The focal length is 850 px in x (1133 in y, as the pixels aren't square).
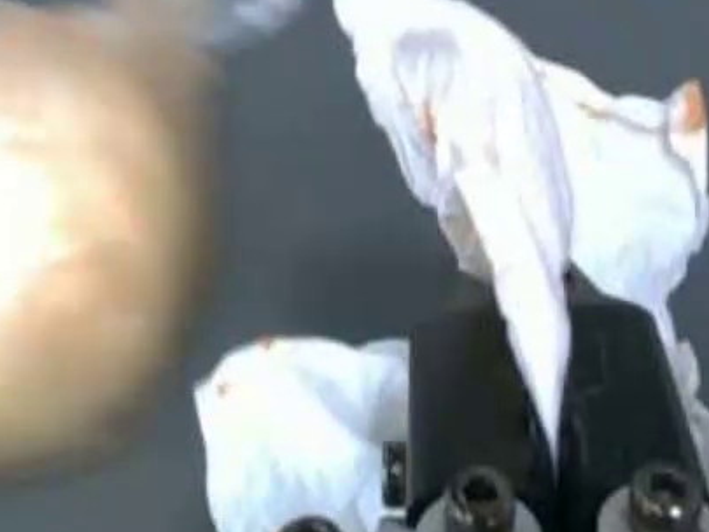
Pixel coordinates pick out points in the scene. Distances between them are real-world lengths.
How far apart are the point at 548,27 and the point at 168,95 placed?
95 millimetres

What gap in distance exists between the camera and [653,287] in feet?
0.489

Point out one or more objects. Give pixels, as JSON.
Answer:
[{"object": "crumpled white tissue", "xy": [552, 156]}]

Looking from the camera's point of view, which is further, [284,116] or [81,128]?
[284,116]

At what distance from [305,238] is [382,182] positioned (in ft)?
0.068

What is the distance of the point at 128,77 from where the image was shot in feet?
0.579

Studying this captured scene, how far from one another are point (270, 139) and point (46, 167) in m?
0.063

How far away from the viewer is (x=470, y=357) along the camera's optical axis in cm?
11.3

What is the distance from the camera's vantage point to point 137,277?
0.164m

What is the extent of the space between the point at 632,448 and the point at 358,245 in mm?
97

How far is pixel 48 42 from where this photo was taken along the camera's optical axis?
0.166 m

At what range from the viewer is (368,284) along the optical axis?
18.3 centimetres

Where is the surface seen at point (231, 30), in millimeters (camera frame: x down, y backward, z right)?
(-45, -223, -31)

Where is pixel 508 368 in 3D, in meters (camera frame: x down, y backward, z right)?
(0.010, -0.110, 0.020)

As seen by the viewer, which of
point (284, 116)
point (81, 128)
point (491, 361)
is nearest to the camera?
point (491, 361)

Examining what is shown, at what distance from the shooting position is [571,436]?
0.102 metres

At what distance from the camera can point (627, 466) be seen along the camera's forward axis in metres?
0.097
